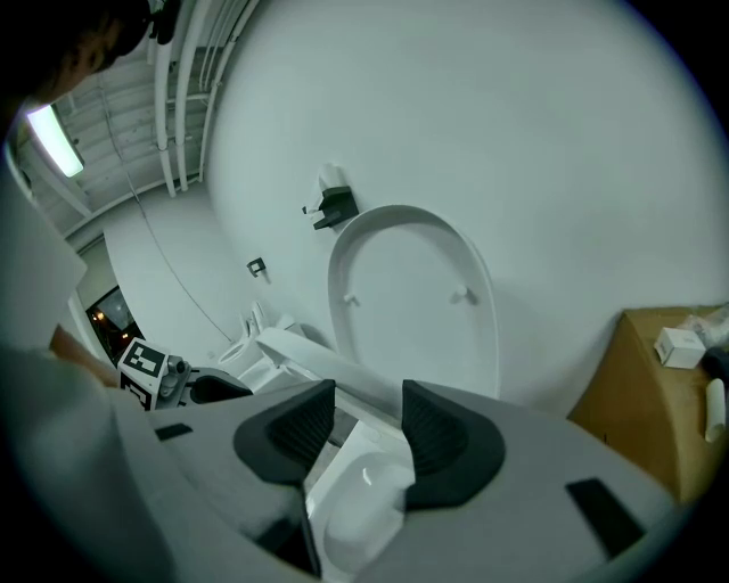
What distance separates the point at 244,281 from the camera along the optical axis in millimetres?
2137

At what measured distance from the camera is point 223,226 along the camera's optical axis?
1.702 m

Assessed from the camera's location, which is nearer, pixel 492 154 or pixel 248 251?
pixel 492 154

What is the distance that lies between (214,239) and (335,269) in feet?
8.512

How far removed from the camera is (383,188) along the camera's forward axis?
17.85 inches

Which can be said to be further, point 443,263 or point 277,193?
point 277,193

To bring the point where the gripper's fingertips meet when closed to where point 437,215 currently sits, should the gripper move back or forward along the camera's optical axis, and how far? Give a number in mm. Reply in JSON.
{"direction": "forward", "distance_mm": 119}

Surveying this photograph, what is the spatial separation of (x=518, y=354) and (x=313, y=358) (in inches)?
24.55

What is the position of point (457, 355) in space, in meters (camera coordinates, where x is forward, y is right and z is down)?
(0.309, 0.179, 0.119)

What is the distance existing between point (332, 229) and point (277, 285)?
93.4cm

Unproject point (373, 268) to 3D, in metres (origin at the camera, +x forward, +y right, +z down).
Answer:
(0.370, 0.013, -0.061)

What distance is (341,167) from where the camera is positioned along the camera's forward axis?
19.38 inches

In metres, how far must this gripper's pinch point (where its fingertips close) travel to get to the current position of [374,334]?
0.327

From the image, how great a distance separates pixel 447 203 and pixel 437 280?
23.2cm

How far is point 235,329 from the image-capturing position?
2039mm

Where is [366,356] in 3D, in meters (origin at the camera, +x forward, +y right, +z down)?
(0.474, -0.003, 0.174)

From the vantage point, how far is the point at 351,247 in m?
0.382

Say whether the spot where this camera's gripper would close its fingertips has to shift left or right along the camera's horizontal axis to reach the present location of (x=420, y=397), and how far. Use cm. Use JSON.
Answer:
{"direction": "right", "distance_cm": 3.6}

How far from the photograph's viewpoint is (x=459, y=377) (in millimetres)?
318

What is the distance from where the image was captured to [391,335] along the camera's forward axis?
1.308 feet

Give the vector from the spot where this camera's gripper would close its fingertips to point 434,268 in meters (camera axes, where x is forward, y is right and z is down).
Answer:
(0.182, 0.125, -0.102)

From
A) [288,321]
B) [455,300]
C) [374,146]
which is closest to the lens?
[455,300]

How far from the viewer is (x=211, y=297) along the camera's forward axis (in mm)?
1833

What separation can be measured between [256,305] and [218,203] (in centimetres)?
161.8

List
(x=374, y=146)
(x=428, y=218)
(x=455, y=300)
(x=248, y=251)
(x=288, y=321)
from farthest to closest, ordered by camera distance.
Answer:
(x=248, y=251)
(x=288, y=321)
(x=374, y=146)
(x=455, y=300)
(x=428, y=218)

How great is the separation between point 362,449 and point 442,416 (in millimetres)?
511

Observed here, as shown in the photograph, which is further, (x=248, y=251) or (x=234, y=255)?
(x=234, y=255)
